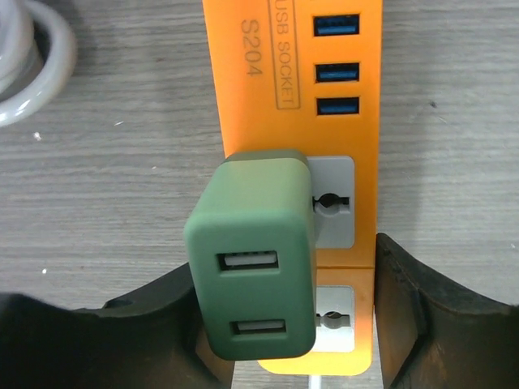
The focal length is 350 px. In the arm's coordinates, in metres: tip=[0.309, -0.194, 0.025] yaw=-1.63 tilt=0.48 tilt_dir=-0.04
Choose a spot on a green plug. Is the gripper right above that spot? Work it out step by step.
Green plug: at (249, 235)
Spot straight below the gripper: (307, 238)
Gap right in the picture ≈ -0.010 m
Gap up in the picture ≈ 0.037 m
Picture right, in the arm's axes = (cos(yaw), sin(yaw)) = (cos(-1.63), sin(-1.63)) = (-0.059, -0.998)
Picture up, in the arm's axes = (-sin(yaw), cos(yaw)) = (0.998, -0.059)
Move = gap right × picture right + gap up × picture up = -0.010 × (-0.059, -0.998) + 0.037 × (0.998, -0.059) = (0.038, 0.008) m
Target = tip + move = (0.309, -0.194) + (0.038, 0.008) = (0.347, -0.186) m
Distance to move = √(0.038² + 0.008²) = 0.039 m
Lined up (within 0.02 m)? 0.039 ≥ 0.02, so no
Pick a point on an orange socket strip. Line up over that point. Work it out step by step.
Orange socket strip: at (268, 50)
Spot straight below the gripper: (307, 238)
Gap right in the picture ≈ -0.008 m
Gap up in the picture ≈ 0.074 m
Picture right, in the arm's axes = (cos(yaw), sin(yaw)) = (cos(-1.63), sin(-1.63)) = (-0.059, -0.998)
Picture up, in the arm's axes = (-sin(yaw), cos(yaw)) = (0.998, -0.059)
Move = gap right × picture right + gap up × picture up = -0.008 × (-0.059, -0.998) + 0.074 × (0.998, -0.059) = (0.074, 0.004) m
Target = tip + move = (0.309, -0.194) + (0.074, 0.004) = (0.383, -0.190) m
Distance to move = √(0.074² + 0.004²) = 0.074 m
Lined up to begin with (within 0.02 m)? 0.074 ≥ 0.02, so no
